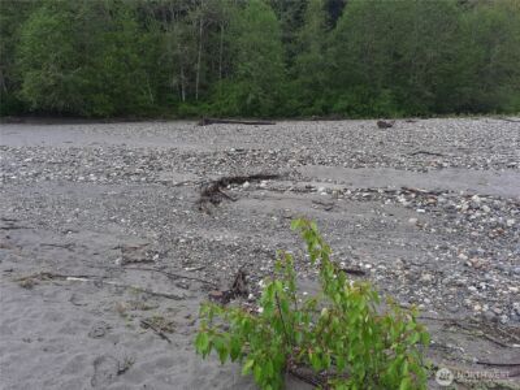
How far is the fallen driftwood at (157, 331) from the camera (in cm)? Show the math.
Endpoints: (139, 322), (171, 340)
True span ≈ 25.6 cm
Span in the image = √((171 - 139)² + (340 - 322)²) = 37 px
Focal length ≈ 380 px
Depth = focal length · true span / span in the image = 380 · 25.6 / 37 = 262.9 cm
